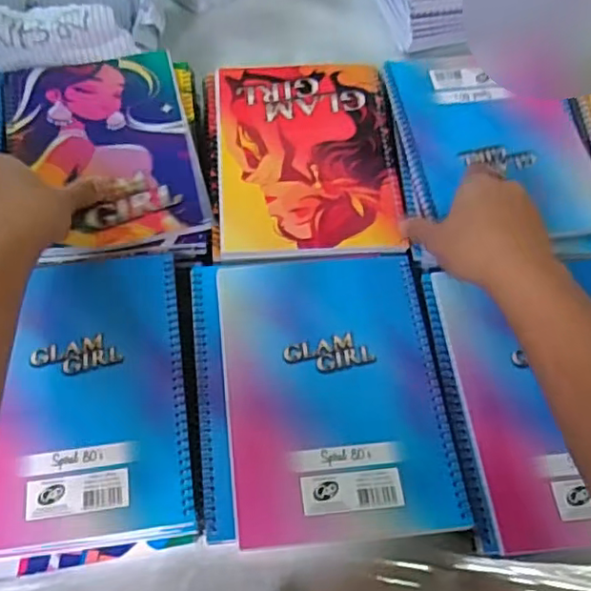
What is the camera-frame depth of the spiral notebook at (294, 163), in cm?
51.0
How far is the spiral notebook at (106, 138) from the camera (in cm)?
50.0
